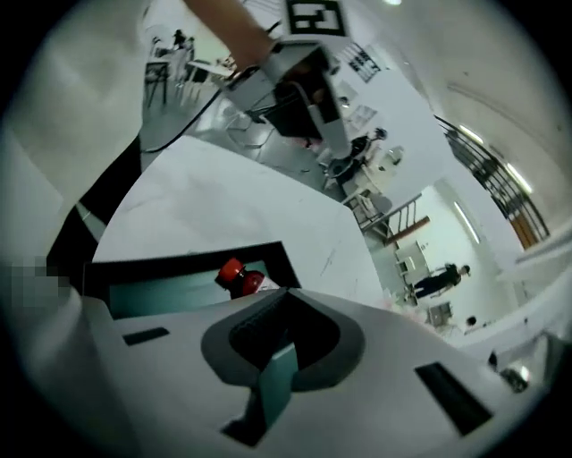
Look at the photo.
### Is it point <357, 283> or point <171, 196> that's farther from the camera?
point <357, 283>

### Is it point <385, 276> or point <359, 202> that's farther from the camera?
point <385, 276>

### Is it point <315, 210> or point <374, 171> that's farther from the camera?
point <374, 171>

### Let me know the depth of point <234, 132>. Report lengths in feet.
6.1

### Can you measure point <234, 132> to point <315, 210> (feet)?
7.3

